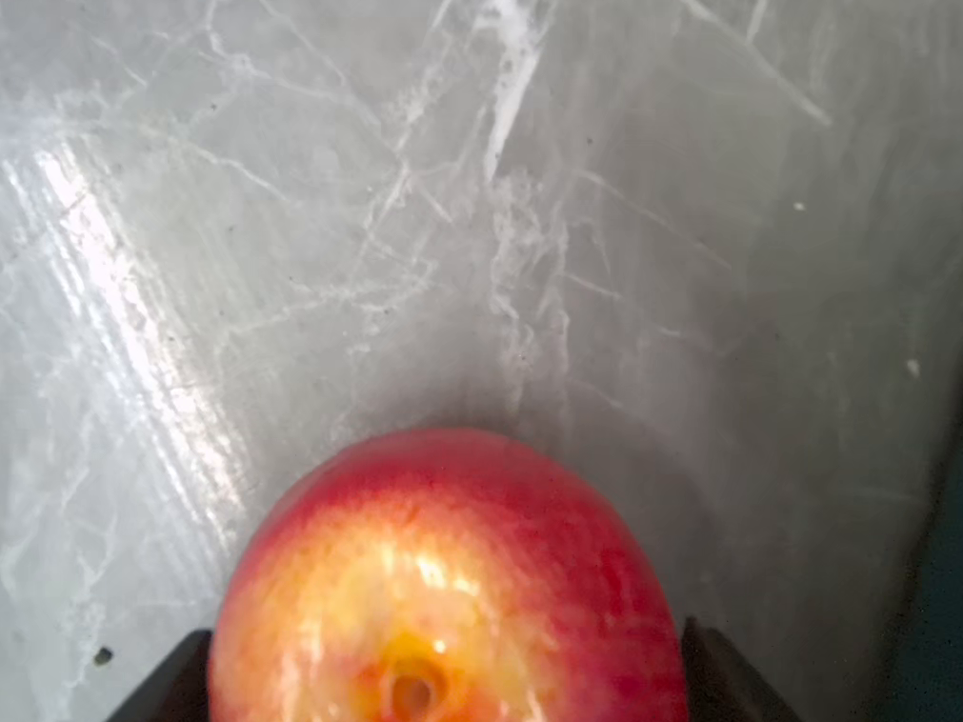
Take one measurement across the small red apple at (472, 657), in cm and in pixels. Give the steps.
True span ≈ 5.8 cm
Opposite edges: (210, 657), (679, 657)
Span in the image = 679 - 210 = 469 px
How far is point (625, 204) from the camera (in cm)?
11.9
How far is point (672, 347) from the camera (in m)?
0.120
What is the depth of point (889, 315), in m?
0.123
